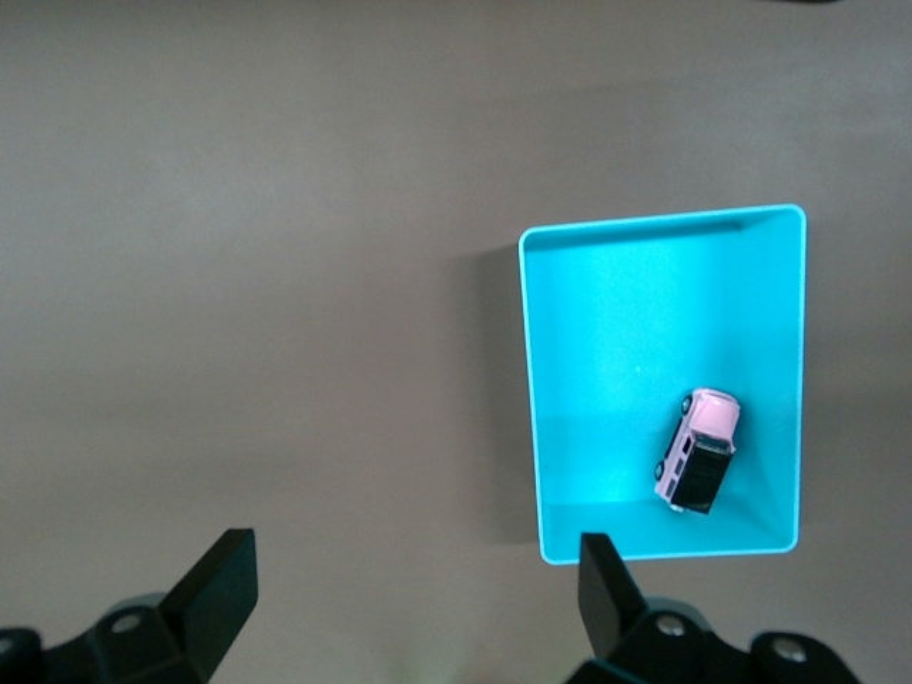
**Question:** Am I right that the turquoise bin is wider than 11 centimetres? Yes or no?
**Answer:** yes

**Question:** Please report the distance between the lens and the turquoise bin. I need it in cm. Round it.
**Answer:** About 55 centimetres.

